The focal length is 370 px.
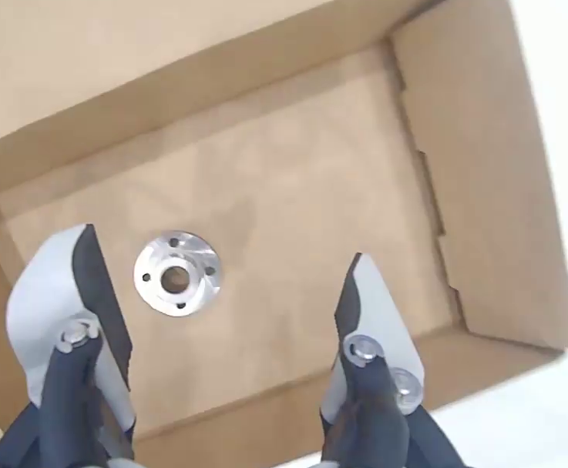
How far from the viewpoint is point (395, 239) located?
0.27 meters

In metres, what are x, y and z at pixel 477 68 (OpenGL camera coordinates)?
(0.099, 0.085, -0.215)

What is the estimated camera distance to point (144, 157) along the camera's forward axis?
0.742 feet

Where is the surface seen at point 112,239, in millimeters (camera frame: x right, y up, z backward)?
(-112, -3, -228)

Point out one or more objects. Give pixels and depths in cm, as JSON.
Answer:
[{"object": "round silver metal flange", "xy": [179, 273], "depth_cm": 23.9}, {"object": "brown cardboard box", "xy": [302, 186], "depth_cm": 25.0}]

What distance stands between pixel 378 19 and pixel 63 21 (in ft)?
0.53

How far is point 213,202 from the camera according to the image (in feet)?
0.78

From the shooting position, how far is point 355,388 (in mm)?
89

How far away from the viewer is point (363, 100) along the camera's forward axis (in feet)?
0.82

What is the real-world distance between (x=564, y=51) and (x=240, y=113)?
8.59 inches

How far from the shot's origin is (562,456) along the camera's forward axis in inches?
13.07

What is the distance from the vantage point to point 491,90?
0.702ft

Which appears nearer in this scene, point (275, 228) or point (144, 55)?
point (144, 55)

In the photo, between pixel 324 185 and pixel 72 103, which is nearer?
pixel 72 103

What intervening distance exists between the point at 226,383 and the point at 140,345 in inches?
2.64

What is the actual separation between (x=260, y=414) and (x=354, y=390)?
181 mm

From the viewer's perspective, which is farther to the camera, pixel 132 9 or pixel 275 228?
pixel 275 228

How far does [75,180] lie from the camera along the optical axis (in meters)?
0.22
